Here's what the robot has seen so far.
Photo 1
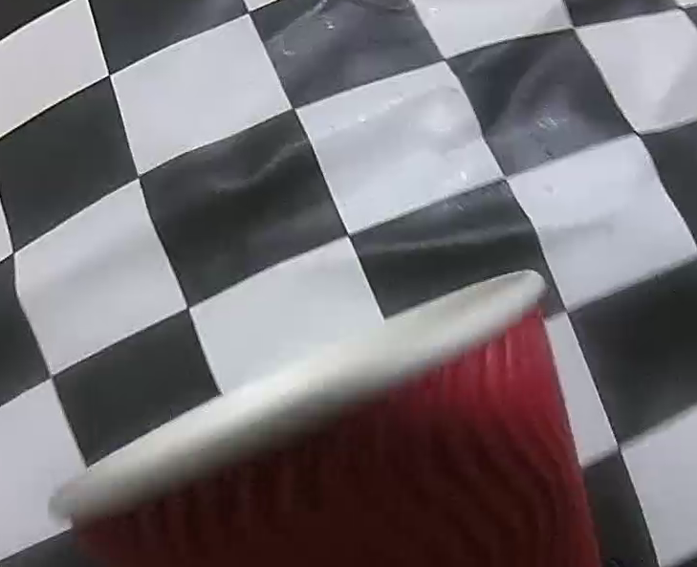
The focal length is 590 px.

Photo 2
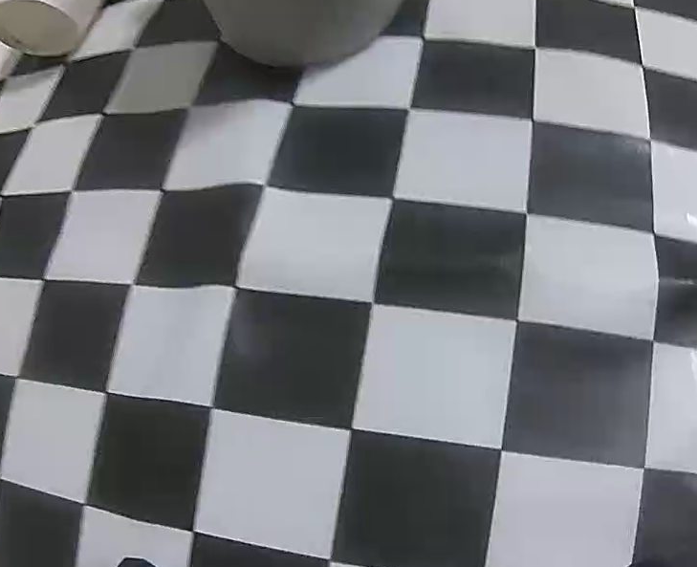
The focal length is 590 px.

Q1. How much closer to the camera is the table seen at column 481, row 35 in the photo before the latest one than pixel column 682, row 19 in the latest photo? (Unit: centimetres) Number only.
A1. 7.2

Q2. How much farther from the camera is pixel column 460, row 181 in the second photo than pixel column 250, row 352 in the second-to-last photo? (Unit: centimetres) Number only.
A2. 6.9

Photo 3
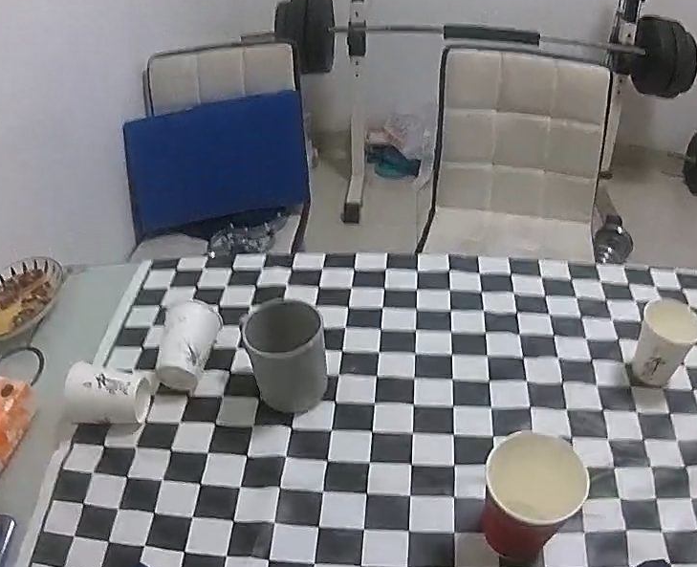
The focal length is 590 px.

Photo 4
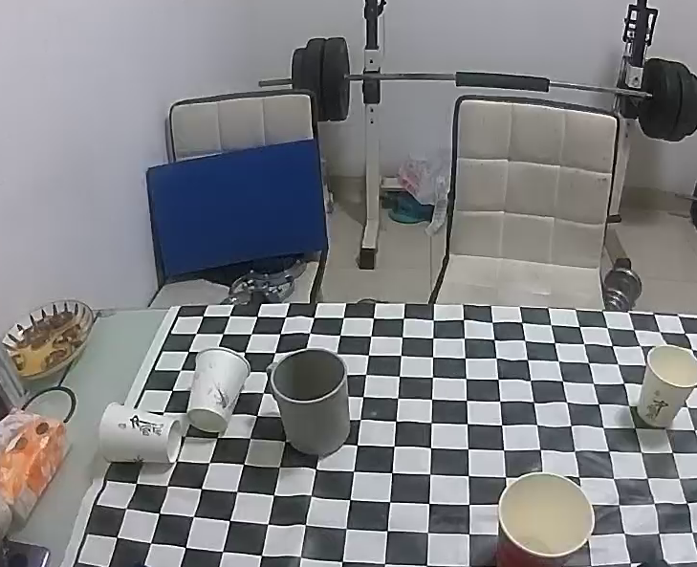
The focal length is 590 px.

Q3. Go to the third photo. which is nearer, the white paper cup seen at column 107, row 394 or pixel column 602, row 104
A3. white paper cup seen at column 107, row 394

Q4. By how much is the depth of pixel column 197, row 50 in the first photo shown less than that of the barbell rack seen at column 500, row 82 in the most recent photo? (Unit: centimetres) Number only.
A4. 193.8

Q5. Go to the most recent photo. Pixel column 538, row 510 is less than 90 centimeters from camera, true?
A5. Yes

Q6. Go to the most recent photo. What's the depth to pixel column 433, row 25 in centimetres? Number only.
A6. 230.0

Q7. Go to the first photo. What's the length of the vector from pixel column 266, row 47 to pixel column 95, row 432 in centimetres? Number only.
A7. 10.6

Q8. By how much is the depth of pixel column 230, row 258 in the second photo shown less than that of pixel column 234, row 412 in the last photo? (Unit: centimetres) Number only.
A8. 56.2

